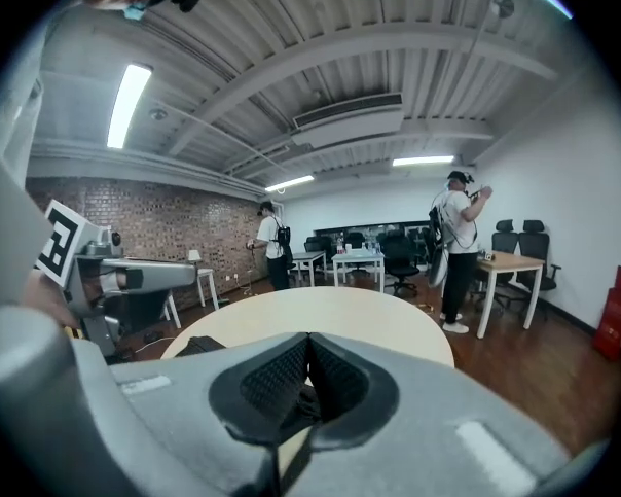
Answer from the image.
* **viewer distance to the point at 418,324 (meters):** 0.5
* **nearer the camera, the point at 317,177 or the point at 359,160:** point at 359,160
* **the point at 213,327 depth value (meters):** 0.6
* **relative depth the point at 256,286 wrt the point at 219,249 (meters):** 0.6
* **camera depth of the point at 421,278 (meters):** 3.0
